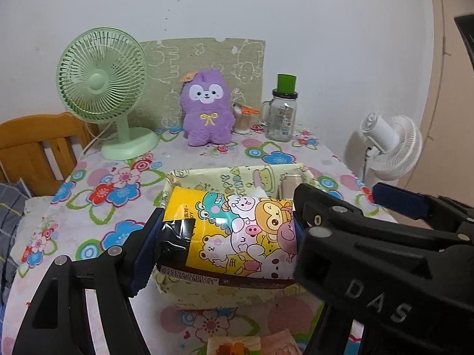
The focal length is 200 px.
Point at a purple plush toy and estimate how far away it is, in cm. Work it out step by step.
Pixel: (205, 97)
Endpoints: (184, 111), (229, 105)
Size in the image = sqrt((229 - 184)**2 + (111 - 105)**2) = 45 px
True size ~ 11.8 cm
Depth = focal length * true size / size in the image = 200 * 11.8 / 45 = 52.4 cm
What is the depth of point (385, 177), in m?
0.60
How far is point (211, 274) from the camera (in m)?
0.09
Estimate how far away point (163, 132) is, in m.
0.60
